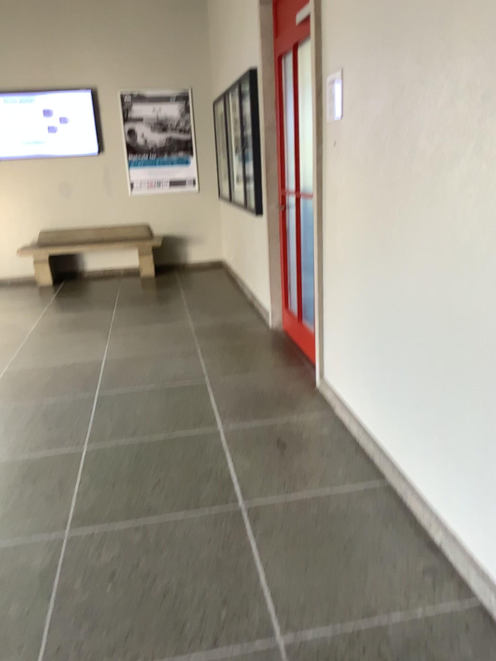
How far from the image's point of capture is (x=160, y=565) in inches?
76.4

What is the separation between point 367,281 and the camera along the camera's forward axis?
8.00 ft

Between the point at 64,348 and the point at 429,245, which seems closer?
the point at 429,245

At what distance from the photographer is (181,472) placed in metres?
2.51

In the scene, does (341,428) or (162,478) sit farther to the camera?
(341,428)

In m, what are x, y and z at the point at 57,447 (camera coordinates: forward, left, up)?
(2.80, 0.98, -0.60)

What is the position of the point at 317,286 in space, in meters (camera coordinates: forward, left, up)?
(3.04, -0.38, 0.23)

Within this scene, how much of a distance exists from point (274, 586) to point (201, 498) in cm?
59

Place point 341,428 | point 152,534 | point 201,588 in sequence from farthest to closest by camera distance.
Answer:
point 341,428
point 152,534
point 201,588

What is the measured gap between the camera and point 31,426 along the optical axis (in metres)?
3.04

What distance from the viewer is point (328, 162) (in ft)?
9.02

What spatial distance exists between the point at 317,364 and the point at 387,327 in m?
1.00

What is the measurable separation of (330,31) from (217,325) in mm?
2562

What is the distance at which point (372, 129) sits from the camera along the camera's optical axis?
2203 millimetres

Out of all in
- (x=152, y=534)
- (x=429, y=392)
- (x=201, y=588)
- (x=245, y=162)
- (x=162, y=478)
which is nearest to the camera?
(x=201, y=588)

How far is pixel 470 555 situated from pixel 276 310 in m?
2.75

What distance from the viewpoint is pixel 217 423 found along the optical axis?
296cm

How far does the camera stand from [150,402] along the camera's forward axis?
3252mm

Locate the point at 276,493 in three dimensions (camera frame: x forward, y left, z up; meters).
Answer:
(2.32, -0.12, -0.70)

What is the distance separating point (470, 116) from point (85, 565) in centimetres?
193

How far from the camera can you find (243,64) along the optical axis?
438 cm

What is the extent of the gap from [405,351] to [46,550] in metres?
1.55

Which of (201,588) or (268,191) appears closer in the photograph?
(201,588)
